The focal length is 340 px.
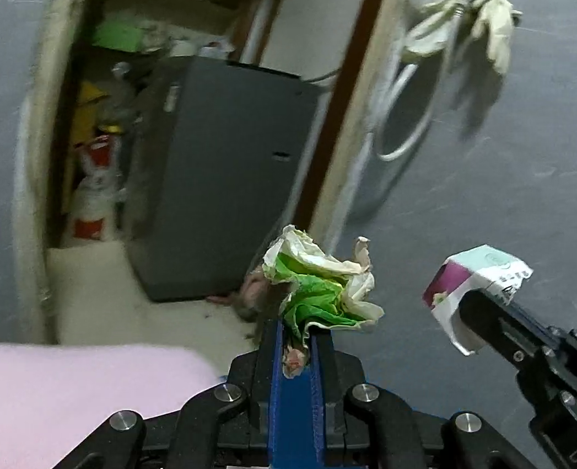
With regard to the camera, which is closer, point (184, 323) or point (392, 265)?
point (392, 265)

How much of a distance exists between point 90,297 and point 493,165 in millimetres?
1292

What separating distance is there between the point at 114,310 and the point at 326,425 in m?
1.174

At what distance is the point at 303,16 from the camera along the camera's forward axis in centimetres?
131.7

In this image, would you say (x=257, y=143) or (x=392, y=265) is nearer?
(x=392, y=265)

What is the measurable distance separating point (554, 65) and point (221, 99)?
894 mm

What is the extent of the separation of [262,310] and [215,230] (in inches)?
12.34

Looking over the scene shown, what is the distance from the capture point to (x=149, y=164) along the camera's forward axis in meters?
1.093

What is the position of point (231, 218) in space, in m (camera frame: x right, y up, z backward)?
(-0.196, 0.054, -1.150)

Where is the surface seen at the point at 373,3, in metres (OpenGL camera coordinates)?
(0.226, 0.621, -0.736)

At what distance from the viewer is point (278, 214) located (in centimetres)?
125.8

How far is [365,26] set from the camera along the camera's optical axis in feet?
2.500

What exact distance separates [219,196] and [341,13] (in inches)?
33.57

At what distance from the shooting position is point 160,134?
1014 millimetres

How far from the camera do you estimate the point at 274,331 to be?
10.4cm

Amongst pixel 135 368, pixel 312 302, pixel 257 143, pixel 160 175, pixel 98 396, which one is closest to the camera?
pixel 312 302

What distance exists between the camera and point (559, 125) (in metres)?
0.495

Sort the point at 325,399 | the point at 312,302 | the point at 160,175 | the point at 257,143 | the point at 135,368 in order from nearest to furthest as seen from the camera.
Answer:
the point at 325,399 < the point at 312,302 < the point at 135,368 < the point at 160,175 < the point at 257,143

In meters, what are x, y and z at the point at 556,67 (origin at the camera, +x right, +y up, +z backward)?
(0.566, 0.358, -0.480)

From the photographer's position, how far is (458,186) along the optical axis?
704 millimetres

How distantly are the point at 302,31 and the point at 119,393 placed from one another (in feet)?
4.951

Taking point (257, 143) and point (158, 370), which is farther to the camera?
point (257, 143)

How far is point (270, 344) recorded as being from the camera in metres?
0.098
